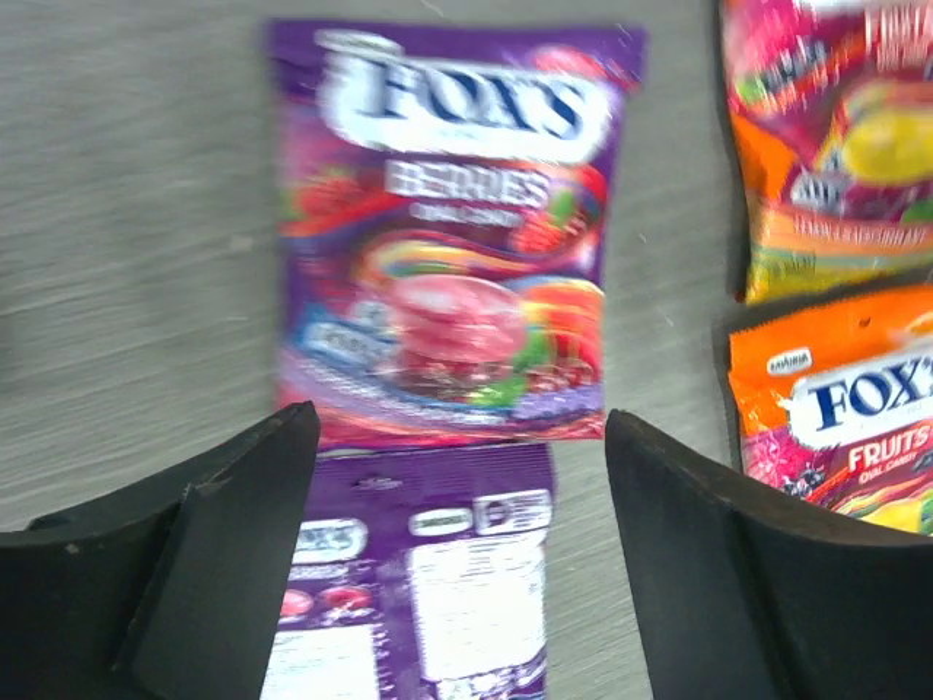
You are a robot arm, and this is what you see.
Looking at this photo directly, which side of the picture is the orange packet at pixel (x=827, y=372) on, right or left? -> right
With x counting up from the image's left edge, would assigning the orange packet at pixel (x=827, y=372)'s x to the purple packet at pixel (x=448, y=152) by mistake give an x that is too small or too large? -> too large
